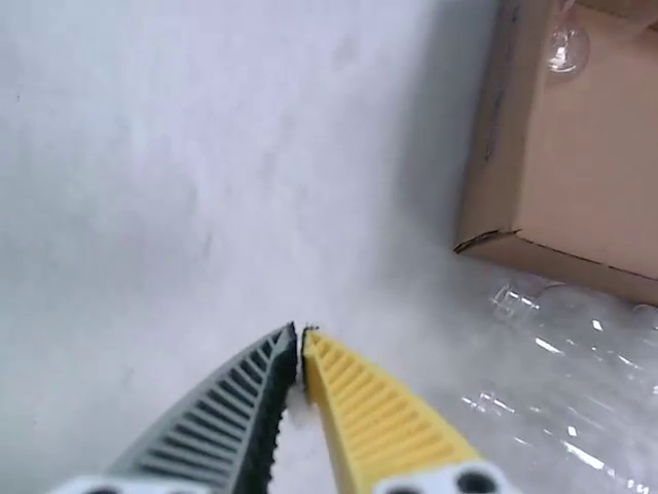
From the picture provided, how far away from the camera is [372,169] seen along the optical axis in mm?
203

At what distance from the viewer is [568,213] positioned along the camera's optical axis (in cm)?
21.4

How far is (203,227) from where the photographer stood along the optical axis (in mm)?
191

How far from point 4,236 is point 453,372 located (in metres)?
0.190

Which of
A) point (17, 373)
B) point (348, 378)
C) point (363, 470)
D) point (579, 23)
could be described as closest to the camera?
point (363, 470)

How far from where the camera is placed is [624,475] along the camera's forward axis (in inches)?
8.10

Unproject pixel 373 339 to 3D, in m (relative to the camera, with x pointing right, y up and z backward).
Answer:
(0.018, -0.038, -0.196)

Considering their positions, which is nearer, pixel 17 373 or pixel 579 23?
pixel 17 373

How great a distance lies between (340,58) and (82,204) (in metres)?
0.125

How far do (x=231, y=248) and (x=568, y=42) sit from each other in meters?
0.191

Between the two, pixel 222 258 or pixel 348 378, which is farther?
pixel 222 258

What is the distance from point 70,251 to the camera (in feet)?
0.605

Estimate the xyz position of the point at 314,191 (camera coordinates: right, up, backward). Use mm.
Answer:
(-7, 24, -199)

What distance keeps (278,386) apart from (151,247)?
0.346 ft

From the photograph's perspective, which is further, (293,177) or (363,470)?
(293,177)

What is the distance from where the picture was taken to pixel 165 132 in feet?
0.635

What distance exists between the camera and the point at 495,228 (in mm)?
167

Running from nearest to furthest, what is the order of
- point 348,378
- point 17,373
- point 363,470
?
point 363,470 → point 348,378 → point 17,373

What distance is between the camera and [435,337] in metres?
0.199

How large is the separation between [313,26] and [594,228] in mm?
158

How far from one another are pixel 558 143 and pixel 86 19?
21.8cm

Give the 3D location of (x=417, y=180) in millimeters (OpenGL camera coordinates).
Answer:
(39, 30, -205)

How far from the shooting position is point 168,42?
0.650ft
